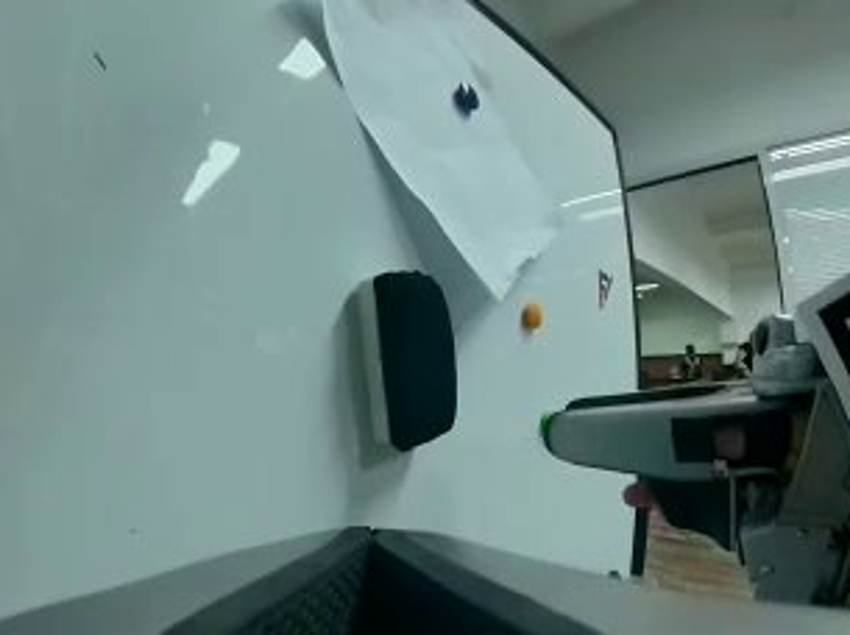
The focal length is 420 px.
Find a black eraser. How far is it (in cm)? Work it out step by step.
Position in the image: (408, 332)
Endpoints: (402, 275), (415, 447)
Span in the image = sqrt((415 - 402)**2 + (447 - 275)**2) = 172 px
Real span ~ 11.1 cm
Distance from the camera = focal length * real span / span in the image = 420 * 11.1 / 172 = 27.1 cm
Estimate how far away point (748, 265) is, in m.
2.604
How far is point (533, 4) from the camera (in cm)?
218.1
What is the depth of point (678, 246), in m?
2.646
